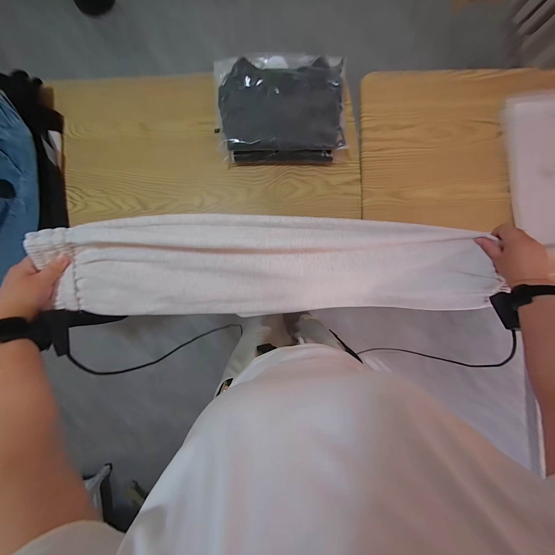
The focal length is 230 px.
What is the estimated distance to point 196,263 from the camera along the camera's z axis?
446 millimetres

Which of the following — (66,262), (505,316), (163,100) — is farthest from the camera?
(163,100)

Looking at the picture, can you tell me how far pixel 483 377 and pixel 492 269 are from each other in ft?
4.336

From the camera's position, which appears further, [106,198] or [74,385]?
[74,385]

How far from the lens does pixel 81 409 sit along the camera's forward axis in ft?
4.544

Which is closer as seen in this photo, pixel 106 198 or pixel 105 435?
pixel 106 198

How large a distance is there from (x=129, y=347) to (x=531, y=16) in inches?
102.52

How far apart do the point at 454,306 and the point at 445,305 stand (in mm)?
17

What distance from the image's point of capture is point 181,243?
1.291 ft

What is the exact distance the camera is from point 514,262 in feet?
1.400

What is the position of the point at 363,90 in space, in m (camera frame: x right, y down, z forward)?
(0.228, -0.493, 0.615)

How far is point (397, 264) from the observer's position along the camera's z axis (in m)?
0.508

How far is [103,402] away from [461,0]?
10.564 ft

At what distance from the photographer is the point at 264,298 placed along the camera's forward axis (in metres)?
0.524

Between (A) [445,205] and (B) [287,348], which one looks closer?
(B) [287,348]

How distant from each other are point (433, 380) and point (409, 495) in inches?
63.59

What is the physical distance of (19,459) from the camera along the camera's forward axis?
255 millimetres

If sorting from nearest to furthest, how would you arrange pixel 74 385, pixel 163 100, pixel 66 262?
pixel 66 262 → pixel 163 100 → pixel 74 385

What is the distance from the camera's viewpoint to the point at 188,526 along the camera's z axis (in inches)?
5.84

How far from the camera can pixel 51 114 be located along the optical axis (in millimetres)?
599

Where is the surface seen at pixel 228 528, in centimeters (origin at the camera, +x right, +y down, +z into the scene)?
(-3.0, 15.2, 14.1)

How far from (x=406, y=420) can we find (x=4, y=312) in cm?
50.9

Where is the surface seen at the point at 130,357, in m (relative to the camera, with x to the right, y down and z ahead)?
(-0.812, 0.443, 1.289)
